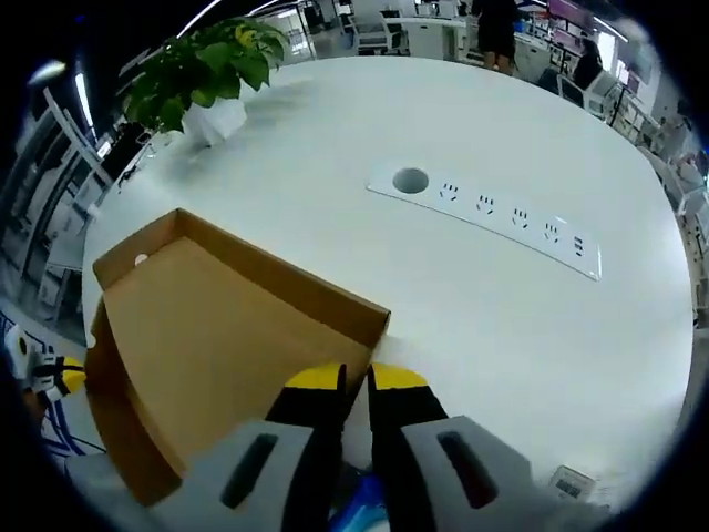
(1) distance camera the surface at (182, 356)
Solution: Roughly 152 mm.
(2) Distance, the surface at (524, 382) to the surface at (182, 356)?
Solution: Roughly 292 mm.
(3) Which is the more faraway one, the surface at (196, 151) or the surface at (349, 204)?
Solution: The surface at (196, 151).
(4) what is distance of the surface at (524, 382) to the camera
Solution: Roughly 134 mm.
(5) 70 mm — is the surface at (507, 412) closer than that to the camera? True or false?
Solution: False.
